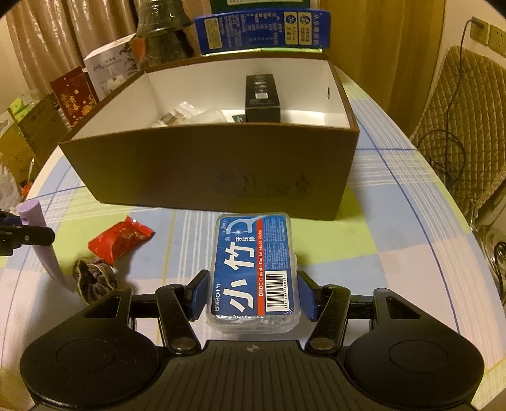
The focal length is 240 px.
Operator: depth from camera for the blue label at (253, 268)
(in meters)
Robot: 0.131
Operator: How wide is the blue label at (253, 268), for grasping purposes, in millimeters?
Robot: 43
